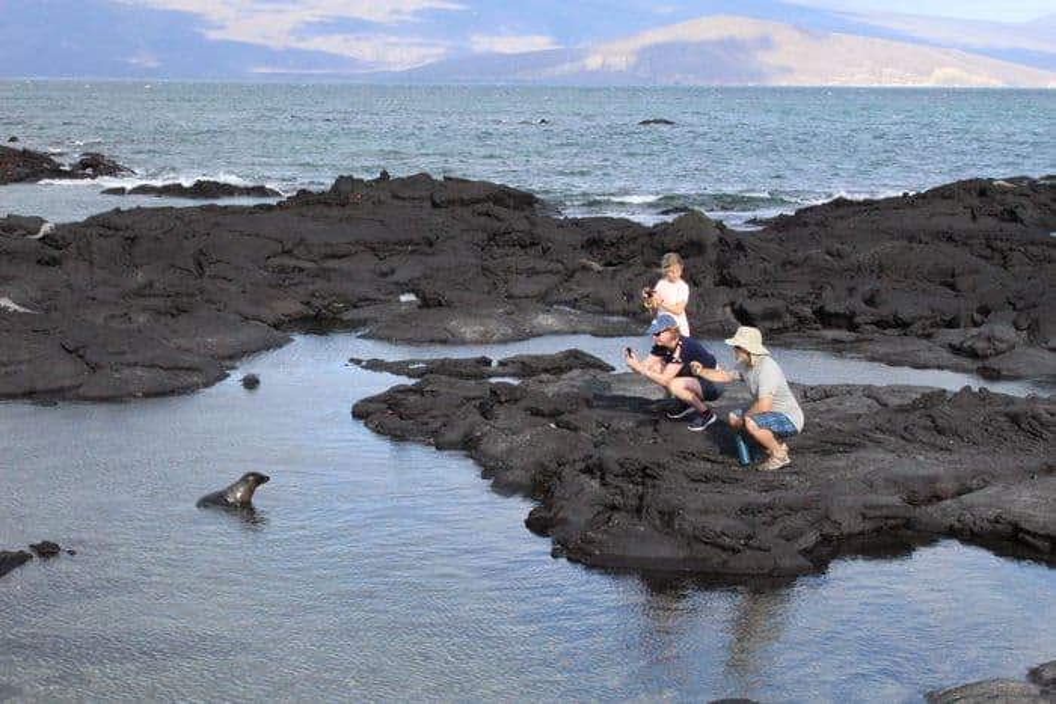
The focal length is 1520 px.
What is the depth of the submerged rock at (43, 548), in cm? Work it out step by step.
Endpoints: (33, 553), (60, 545)
Physical span: about 22.7 cm
Span in the image = sqrt((60 - 33)^2 + (553 - 545)^2) = 28 px
Depth = focal length * physical span / span in the image = 1520 * 22.7 / 28 = 1232.3 cm
